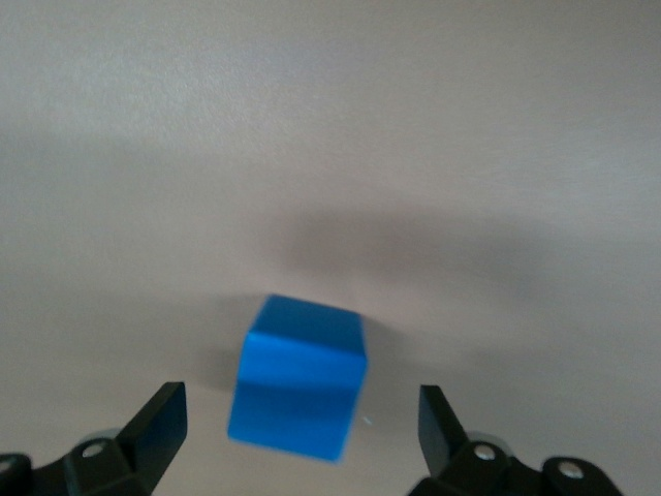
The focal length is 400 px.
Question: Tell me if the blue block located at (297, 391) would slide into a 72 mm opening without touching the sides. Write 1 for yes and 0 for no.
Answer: 1

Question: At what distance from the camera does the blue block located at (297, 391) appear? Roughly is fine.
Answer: 16 cm.

